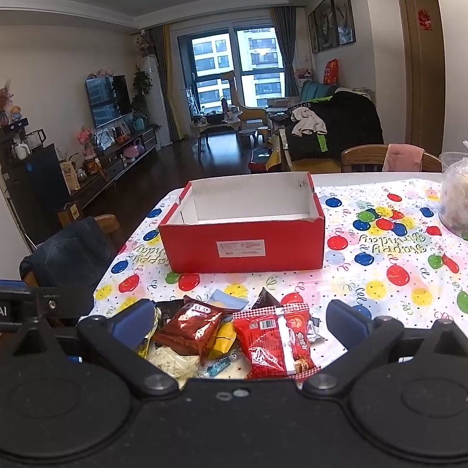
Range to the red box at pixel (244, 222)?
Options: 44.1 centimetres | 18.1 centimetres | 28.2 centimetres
44.1 centimetres
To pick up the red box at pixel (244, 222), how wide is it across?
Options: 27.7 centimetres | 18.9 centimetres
27.7 centimetres
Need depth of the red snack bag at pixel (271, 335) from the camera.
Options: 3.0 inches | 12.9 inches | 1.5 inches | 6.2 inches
12.9 inches
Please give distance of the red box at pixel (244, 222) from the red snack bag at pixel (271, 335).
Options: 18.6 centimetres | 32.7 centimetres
18.6 centimetres
